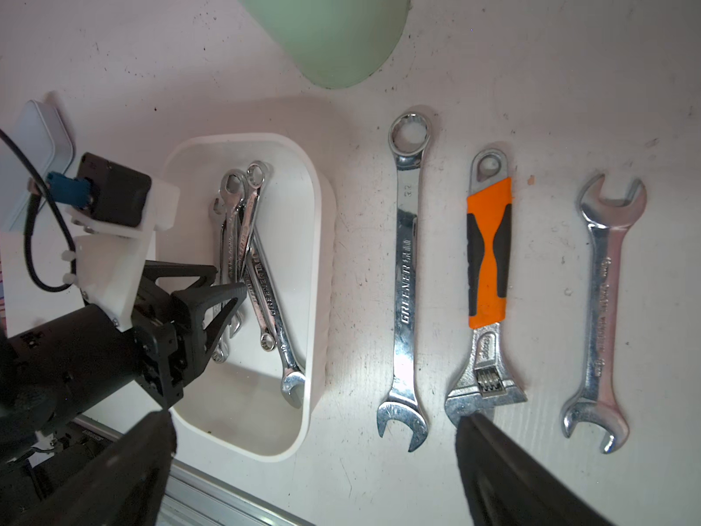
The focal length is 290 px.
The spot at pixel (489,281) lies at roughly 227 mm from the camera.
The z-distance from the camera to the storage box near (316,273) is 213 mm.
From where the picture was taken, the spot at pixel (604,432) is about 223 mm away.
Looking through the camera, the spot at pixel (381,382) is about 270 mm away.
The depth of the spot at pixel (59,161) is 369 mm.
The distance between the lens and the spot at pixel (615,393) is 221 mm.
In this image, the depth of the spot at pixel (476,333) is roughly 237 mm.
